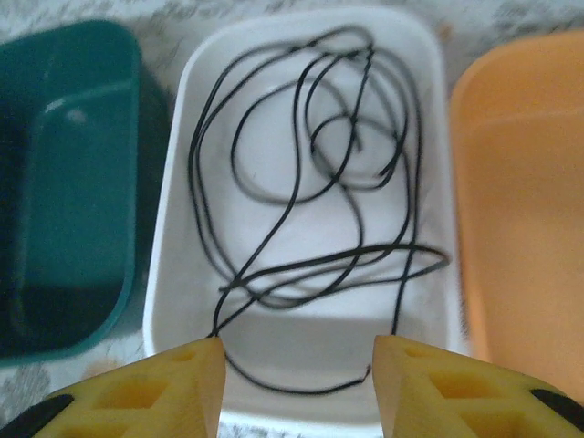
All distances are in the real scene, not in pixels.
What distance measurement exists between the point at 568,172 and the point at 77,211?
1.209 ft

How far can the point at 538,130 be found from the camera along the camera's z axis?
0.237 m

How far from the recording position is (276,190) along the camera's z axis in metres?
0.267

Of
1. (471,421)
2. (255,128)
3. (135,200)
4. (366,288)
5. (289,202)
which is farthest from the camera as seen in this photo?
(255,128)

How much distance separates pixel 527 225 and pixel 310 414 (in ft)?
0.577

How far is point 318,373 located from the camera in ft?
0.754

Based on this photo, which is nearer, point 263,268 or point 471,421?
point 471,421

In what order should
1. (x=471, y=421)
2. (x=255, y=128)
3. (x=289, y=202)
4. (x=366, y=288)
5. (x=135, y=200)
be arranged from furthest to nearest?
(x=255, y=128) > (x=289, y=202) > (x=366, y=288) > (x=135, y=200) > (x=471, y=421)

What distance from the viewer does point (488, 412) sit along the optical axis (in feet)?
0.191

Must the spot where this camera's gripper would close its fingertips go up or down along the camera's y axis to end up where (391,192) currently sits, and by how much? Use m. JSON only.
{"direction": "up", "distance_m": 0.054}

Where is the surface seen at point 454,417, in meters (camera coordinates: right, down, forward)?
(0.026, 0.032, 0.057)

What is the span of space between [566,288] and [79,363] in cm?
33.6

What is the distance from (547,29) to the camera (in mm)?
262

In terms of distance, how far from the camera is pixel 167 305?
208 mm

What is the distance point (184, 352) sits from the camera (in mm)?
82

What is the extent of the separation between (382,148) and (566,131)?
0.391ft

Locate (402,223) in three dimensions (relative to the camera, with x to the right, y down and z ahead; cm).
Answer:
(7.3, 0.3, 24.2)

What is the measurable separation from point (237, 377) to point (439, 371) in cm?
19.7

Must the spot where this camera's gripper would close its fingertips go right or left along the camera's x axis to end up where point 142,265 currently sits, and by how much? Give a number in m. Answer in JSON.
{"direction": "left", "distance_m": 0.092}

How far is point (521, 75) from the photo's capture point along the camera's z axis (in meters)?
0.209

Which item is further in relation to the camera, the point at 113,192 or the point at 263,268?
the point at 113,192

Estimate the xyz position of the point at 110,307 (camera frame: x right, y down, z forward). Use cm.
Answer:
(-14.0, 6.8, 26.9)

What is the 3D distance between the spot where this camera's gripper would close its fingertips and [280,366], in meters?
0.156

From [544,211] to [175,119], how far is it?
242 mm

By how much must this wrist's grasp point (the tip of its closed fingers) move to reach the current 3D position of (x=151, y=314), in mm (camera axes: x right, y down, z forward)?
(-79, 16, 100)

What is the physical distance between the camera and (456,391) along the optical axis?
0.073 metres

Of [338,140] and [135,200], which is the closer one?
[135,200]
